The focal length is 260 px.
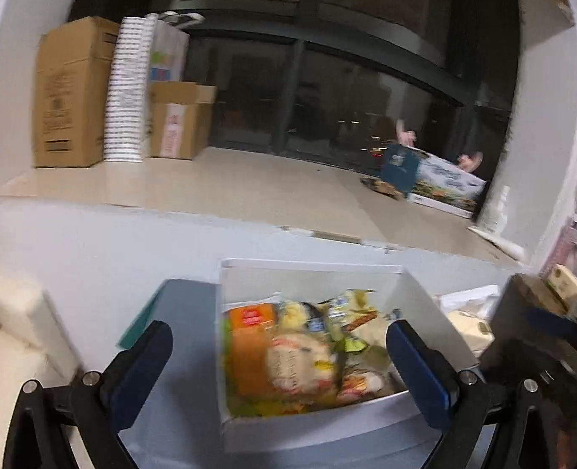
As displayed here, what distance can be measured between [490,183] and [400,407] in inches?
33.67

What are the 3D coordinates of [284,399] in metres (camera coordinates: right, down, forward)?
(-0.004, 0.169, 0.229)

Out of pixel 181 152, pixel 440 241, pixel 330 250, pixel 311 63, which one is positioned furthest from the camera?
pixel 311 63

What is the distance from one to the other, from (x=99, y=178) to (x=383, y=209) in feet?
2.14

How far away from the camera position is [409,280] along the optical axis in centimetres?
37.0

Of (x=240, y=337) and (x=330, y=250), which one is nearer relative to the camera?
(x=240, y=337)

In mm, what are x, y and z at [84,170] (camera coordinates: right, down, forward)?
(-488, -161, 467)

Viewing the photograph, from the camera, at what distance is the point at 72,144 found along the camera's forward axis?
44.2cm

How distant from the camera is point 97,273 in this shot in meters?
0.41

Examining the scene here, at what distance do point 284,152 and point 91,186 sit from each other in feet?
2.10

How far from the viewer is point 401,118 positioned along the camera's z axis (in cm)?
84.2

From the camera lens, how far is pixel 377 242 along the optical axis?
430 millimetres

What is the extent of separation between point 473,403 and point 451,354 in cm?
27.8

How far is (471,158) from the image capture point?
72.0 cm

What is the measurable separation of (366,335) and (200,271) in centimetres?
28.9

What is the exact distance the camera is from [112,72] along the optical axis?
0.43 m

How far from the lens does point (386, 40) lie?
67.3cm

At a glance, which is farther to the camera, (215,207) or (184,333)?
(215,207)

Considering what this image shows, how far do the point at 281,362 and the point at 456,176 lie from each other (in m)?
0.77

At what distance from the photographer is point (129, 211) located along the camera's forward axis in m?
0.36

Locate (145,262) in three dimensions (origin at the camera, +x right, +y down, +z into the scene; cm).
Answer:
(-25.2, 4.7, 40.6)

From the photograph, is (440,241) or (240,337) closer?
(240,337)

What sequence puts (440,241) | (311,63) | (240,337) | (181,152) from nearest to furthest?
(240,337) < (440,241) < (181,152) < (311,63)
